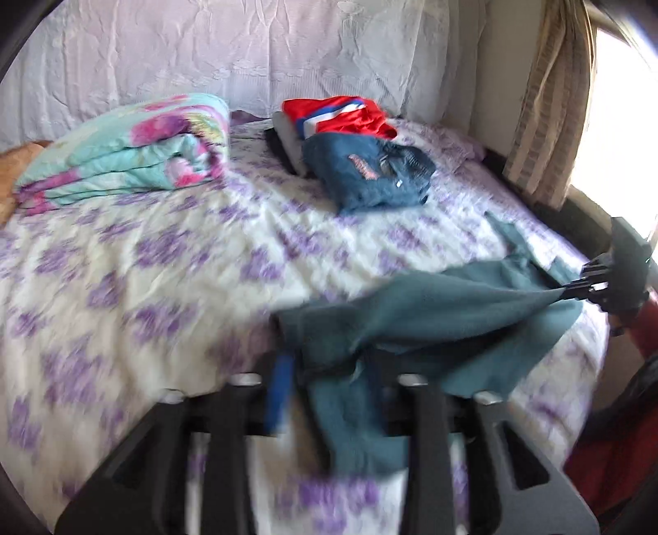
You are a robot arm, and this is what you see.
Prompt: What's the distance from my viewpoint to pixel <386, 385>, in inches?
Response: Around 3.1 in.

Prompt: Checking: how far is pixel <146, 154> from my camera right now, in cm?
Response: I'd say 27.7 cm.

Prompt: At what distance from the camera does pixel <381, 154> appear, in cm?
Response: The camera is 43.9 cm from pixel <381, 154>.

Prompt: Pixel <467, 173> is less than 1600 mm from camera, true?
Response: yes

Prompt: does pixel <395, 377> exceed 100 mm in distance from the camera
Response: no

